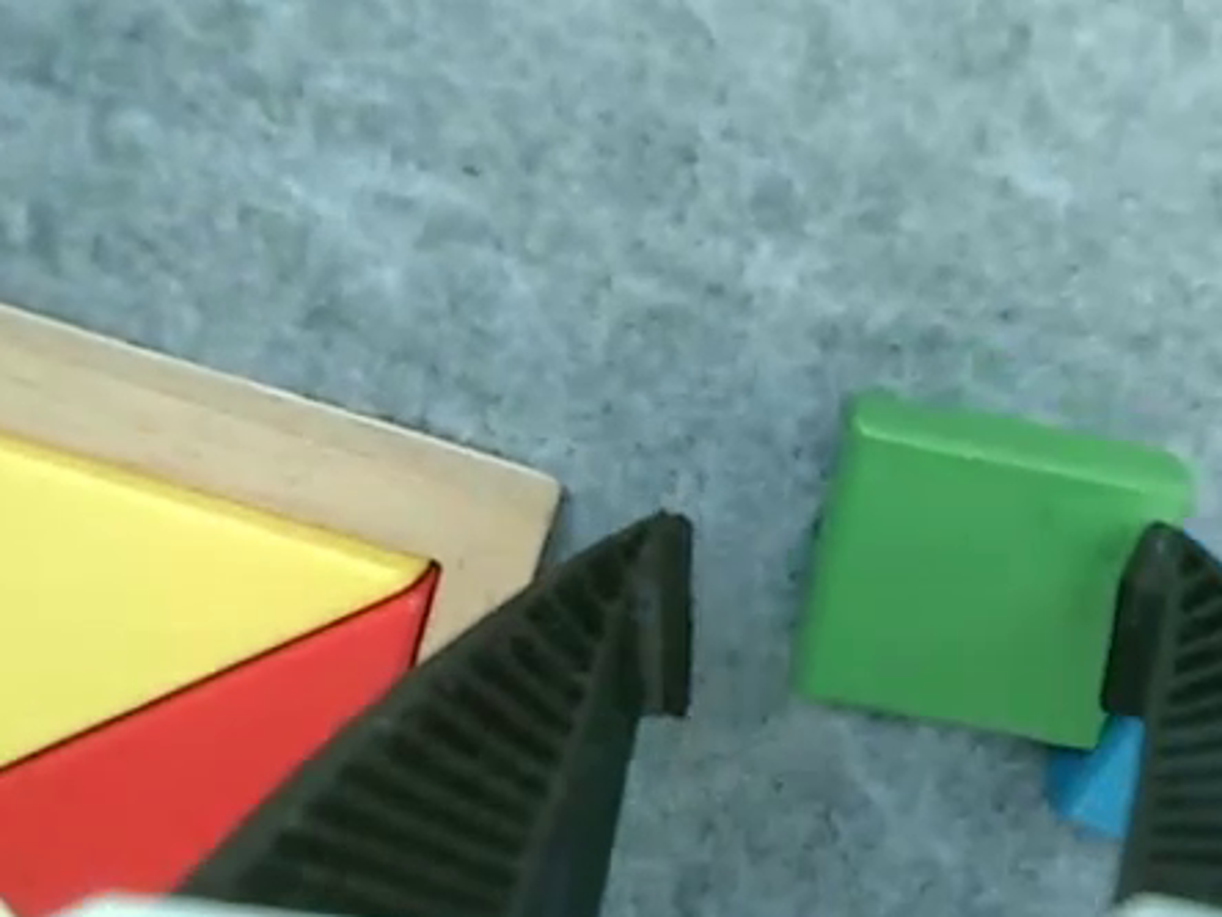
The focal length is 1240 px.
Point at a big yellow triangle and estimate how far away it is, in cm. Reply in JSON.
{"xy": [48, 587], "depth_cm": 13.3}
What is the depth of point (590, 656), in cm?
10.4
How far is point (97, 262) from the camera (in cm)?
13.0
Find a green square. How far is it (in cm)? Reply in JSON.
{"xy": [978, 532], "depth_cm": 12.7}
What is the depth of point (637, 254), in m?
0.13
